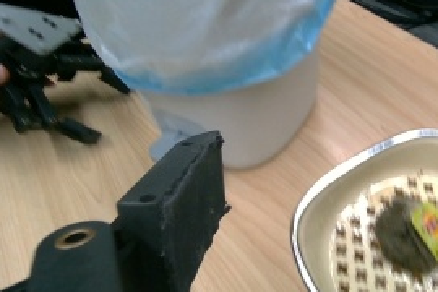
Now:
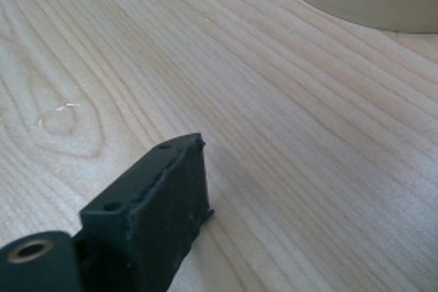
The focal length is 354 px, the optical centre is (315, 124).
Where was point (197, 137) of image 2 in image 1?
on the gripper
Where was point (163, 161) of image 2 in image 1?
on the gripper
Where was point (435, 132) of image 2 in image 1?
out of view
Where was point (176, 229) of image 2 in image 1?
on the gripper
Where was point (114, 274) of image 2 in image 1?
on the gripper
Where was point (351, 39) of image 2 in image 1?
out of view
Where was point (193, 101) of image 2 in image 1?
out of view
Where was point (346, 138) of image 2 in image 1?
out of view
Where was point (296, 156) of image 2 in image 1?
out of view
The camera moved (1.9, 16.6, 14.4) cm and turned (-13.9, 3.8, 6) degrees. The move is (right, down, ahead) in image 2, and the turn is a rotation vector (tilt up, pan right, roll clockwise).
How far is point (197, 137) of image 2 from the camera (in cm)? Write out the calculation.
In image 1: it moves with the camera, so can't triangulate
Estimated depth ≈ 8.2 cm
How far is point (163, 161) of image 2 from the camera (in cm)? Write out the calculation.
In image 1: it moves with the camera, so can't triangulate
Estimated depth ≈ 7.0 cm
